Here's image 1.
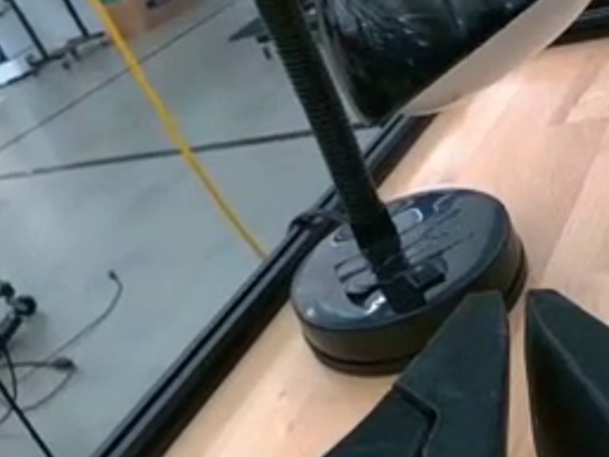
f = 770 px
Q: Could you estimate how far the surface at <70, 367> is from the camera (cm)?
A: About 242 centimeters from the camera.
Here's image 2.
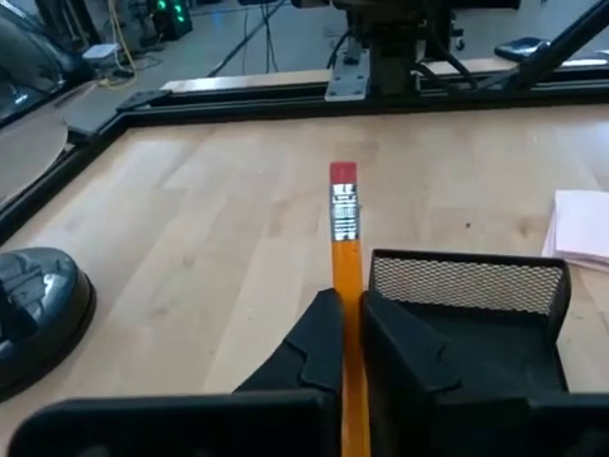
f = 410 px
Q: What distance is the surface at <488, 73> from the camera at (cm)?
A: About 51 centimeters from the camera.
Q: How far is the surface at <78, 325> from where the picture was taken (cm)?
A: Depth: 29 centimeters.
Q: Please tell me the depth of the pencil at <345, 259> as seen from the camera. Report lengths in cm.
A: Depth: 10 centimeters.
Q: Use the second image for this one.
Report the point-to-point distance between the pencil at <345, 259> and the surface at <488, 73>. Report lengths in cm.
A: I get 51 centimeters.
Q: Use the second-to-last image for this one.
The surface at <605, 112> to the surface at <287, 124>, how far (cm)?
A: About 308 centimeters.
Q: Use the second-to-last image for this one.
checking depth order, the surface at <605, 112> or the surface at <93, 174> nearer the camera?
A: The surface at <605, 112>, I think.
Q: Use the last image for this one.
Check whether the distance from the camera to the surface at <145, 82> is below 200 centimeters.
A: No
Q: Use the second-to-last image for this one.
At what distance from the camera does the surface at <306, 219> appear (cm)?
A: I'd say 51 centimeters.
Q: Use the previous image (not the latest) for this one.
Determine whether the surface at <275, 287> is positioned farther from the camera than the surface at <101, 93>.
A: No
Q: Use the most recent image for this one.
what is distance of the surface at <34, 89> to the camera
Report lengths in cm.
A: Depth: 14 centimeters.
